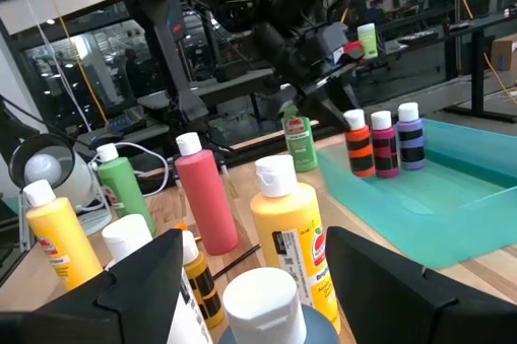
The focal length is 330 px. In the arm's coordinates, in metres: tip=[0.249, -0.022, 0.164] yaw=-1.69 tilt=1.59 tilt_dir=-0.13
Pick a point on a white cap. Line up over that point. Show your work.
White cap: pixel (261, 303)
Where the gripper would land: (284, 317)
Error right in the picture ≈ -0.008 m
Error up in the picture ≈ 0.006 m
Picture right, in the arm's axes = (cos(yaw), sin(yaw)) = (cos(-1.69), sin(-1.69)) = (-0.119, -0.993)
Picture up, in the arm's axes = (-sin(yaw), cos(yaw)) = (0.993, -0.119)
Move = error right · picture right + error up · picture up = -0.008 · (-0.119, -0.993) + 0.006 · (0.993, -0.119) = (0.007, 0.007) m
New position = tip + move = (0.249, -0.022) + (0.007, 0.007) = (0.256, -0.015) m
Length of the move = √(0.007² + 0.007²) = 0.010 m
Lined up before moving (within 0.02 m)? 0.010 < 0.02, so yes
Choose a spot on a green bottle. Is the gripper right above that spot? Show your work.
Green bottle: pixel (122, 189)
Where the gripper would land: (284, 317)
Error right in the picture ≈ -0.205 m
Error up in the picture ≈ 0.380 m
Picture right, in the arm's axes = (cos(yaw), sin(yaw)) = (cos(-1.69), sin(-1.69)) = (-0.119, -0.993)
Picture up, in the arm's axes = (-sin(yaw), cos(yaw)) = (0.993, -0.119)
Move = error right · picture right + error up · picture up = -0.205 · (-0.119, -0.993) + 0.380 · (0.993, -0.119) = (0.402, 0.158) m
New position = tip + move = (0.249, -0.022) + (0.402, 0.158) = (0.651, 0.136) m
Length of the move = √(0.402² + 0.158²) = 0.432 m
Lined up (within 0.02 m)? 0.432 ≥ 0.02, so no
